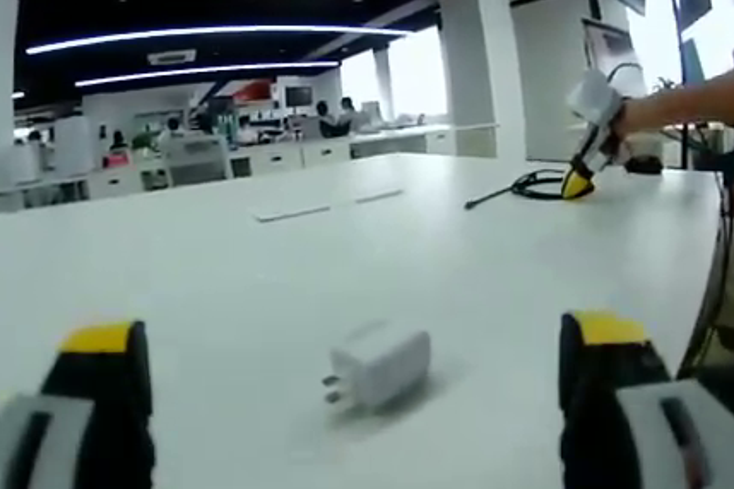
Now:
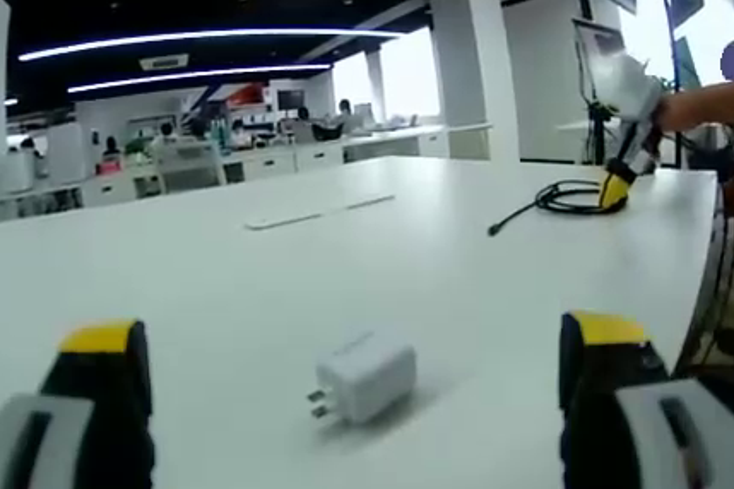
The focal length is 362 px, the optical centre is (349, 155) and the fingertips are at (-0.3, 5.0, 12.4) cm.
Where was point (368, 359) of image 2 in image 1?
[383, 343]
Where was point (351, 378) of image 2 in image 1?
[367, 361]
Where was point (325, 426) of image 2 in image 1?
[339, 412]
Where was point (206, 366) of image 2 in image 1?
[213, 355]
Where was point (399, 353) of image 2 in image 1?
[414, 337]
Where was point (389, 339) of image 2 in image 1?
[402, 325]
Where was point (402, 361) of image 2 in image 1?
[417, 345]
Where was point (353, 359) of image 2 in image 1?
[367, 344]
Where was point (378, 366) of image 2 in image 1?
[394, 349]
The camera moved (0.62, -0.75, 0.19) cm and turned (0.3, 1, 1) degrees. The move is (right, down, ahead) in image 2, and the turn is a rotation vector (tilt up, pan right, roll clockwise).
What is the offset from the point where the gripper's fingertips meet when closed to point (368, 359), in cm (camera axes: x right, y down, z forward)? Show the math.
In image 1: (383, 343)
Lens distortion: too large to triangulate
Depth by eye ≈ 16.4 cm
Right of the camera ≈ 1.0 cm
Down from the camera ≈ 10.5 cm
From the fingertips = (right, down, depth) − fingertips = (1.0, 10.5, 16.4) − (-0.3, 5.0, 12.4) = (1.3, 5.5, 4.0) cm
Is that point where the fingertips would close? no
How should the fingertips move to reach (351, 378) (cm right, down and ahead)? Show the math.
In image 1: (367, 361)
Lens distortion: too large to triangulate
Depth by eye ≈ 15.1 cm
Right of the camera ≈ 0.1 cm
Down from the camera ≈ 10.9 cm
From the fingertips = (right, down, depth) − fingertips = (0.1, 10.9, 15.1) − (-0.3, 5.0, 12.4) = (0.4, 5.9, 2.7) cm
Is that point where the fingertips would close? no
